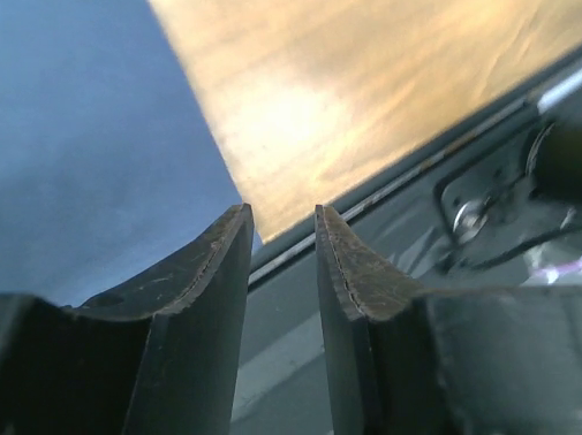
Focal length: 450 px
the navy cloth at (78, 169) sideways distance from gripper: 10 centimeters left
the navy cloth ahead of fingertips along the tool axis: 5 centimeters
